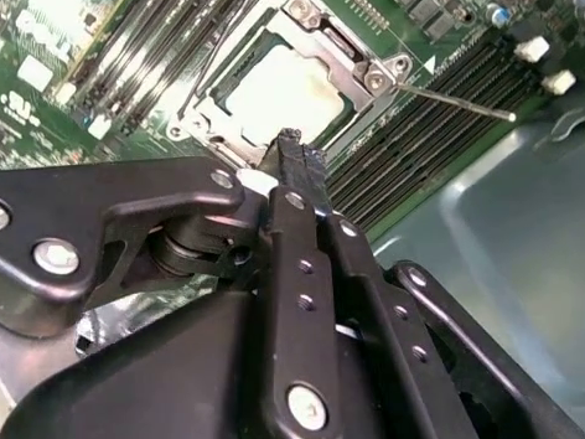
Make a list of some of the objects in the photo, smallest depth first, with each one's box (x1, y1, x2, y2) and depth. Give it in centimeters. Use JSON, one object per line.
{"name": "white connector", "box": [514, 36, 550, 63], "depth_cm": 19.6}
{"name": "blue-topped capacitor", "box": [486, 2, 511, 29], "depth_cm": 19.9}
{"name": "white connector", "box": [542, 69, 576, 95], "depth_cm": 20.3}
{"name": "white connector", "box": [88, 114, 113, 140], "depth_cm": 22.1}
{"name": "black RAM slot", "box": [330, 36, 539, 229], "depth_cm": 23.9}

